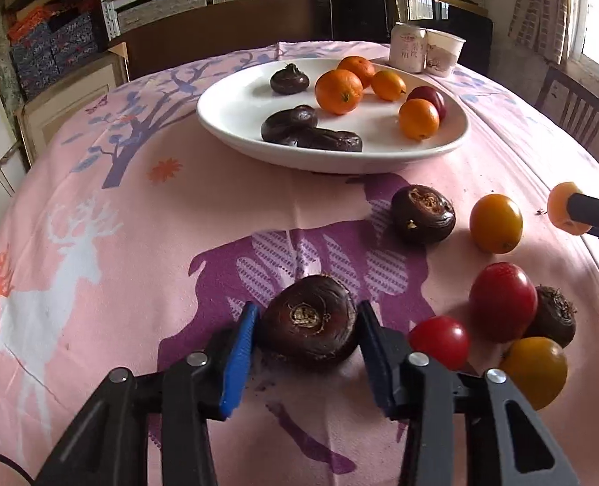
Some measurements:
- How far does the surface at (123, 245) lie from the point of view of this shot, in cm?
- Around 15.7 cm.
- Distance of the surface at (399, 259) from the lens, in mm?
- Around 144 mm.
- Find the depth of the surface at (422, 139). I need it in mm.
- Around 206 mm.
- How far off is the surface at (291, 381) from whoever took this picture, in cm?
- Around 10.7 cm.
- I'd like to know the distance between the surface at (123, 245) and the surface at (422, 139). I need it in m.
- Around 0.251 m.
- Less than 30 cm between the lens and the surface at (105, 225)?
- Yes.
